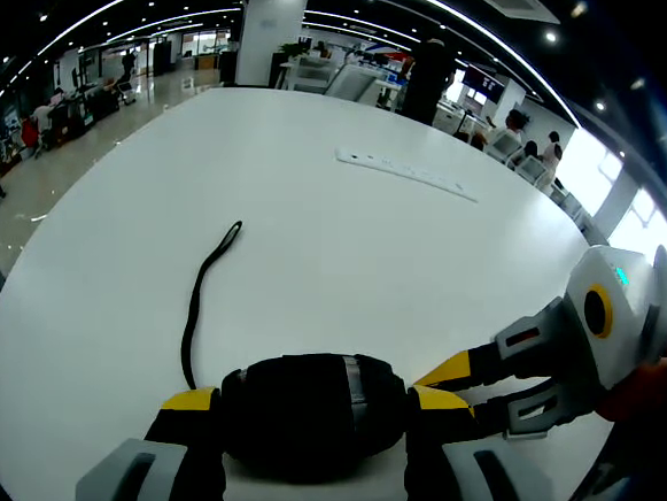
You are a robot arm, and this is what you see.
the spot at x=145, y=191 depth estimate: 23.9 cm
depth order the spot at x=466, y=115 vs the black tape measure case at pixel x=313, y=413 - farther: the spot at x=466, y=115
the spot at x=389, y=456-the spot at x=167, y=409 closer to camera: the spot at x=167, y=409
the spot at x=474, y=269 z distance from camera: 28.0 cm
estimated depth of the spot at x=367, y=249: 25.2 cm
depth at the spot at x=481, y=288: 25.8 cm
